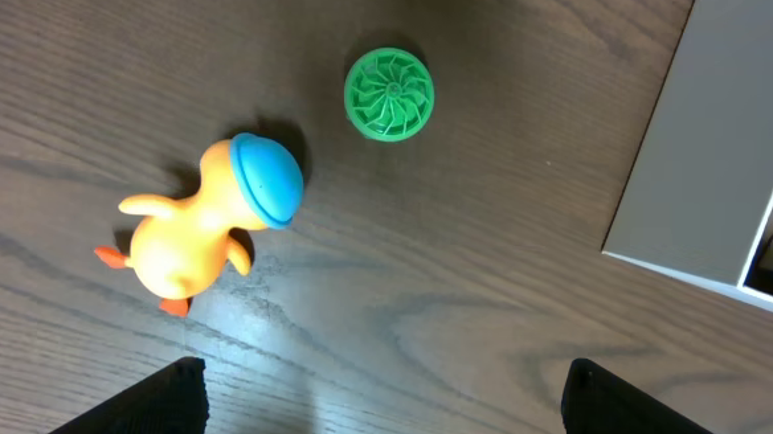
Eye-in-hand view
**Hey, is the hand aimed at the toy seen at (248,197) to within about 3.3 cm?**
No.

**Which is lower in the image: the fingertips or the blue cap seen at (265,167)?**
In the image, the fingertips appear lower than the blue cap seen at (265,167).

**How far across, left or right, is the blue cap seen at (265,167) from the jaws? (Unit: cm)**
Compared with the fingertips, the blue cap seen at (265,167) sits off to the side by 5.6 cm to the left.

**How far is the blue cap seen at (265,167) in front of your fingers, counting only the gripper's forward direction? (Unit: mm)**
In the pointing direction, the distance still to close between the jaws and the blue cap seen at (265,167) is 137 mm.

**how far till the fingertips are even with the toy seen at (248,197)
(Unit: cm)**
The axial distance from the jaws to the toy seen at (248,197) is 12.7 cm.

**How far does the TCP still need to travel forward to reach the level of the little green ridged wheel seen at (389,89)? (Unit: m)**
The approach-axis offset between the TCP and the little green ridged wheel seen at (389,89) is 0.178 m.

